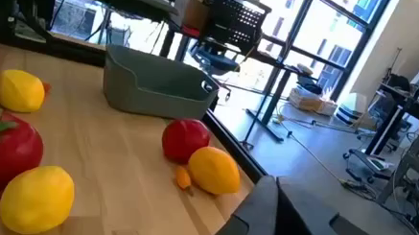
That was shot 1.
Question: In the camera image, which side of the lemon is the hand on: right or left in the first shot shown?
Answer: Right.

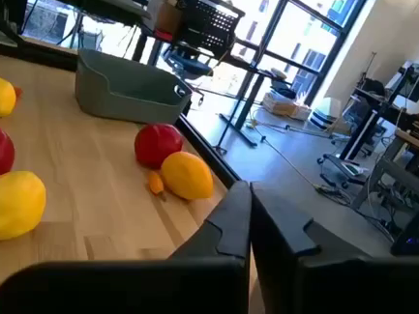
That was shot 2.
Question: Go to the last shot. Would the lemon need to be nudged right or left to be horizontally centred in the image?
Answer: Right.

